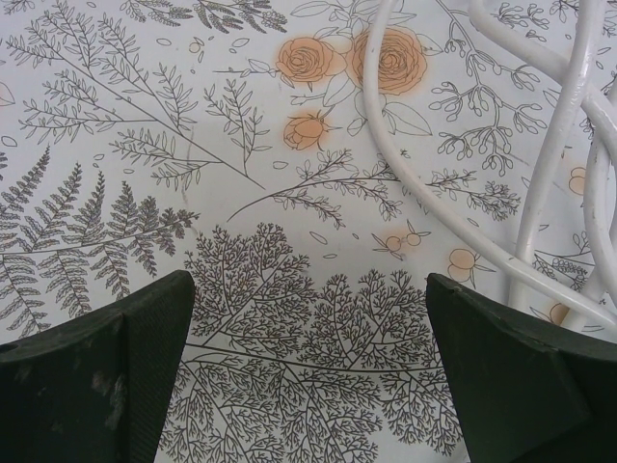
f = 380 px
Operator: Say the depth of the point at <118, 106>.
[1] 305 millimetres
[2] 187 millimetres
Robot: [2] 187 millimetres
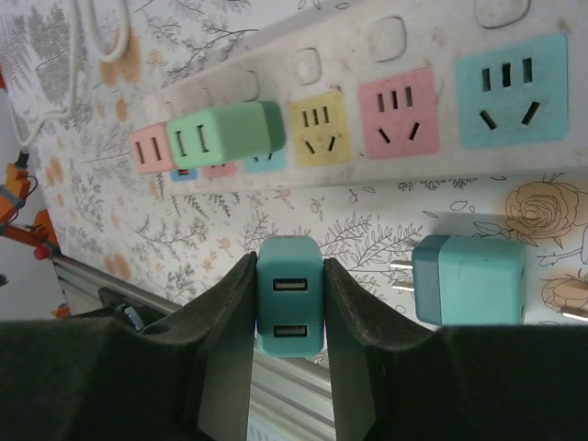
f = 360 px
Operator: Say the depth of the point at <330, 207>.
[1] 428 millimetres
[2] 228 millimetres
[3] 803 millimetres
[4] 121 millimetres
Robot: [2] 228 millimetres
